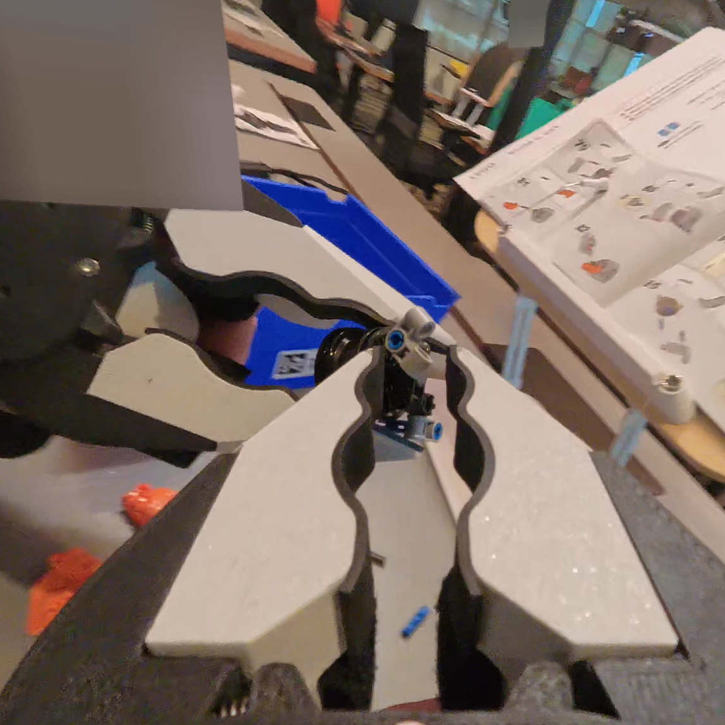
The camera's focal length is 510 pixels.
[request] How far into the scene is pixel (532, 601), counting from the camera (cm)?
[reply] 6.4
[request] Please tell me the depth of pixel (212, 225) as seen from the camera. Report lengths in cm.
[reply] 17.4
[request] Please compute the straight-line distance between pixel (123, 255) and pixel (640, 273). Report lengths in cm.
[reply] 31.5
[request] distance from camera to pixel (123, 255) (cm)?
[reply] 17.3
[request] From this vantage point, how far off is pixel (307, 655) (cm)?
[reply] 6.7
[request] What's the distance to pixel (640, 273) from the camera position (cm)?
[reply] 33.9
[request] how far is it pixel (532, 601) to pixel (208, 526)
Report lengths in cm.
[reply] 4.9
[request] From where this photo was taken, how far away is pixel (44, 645) (cm)?
[reply] 6.5
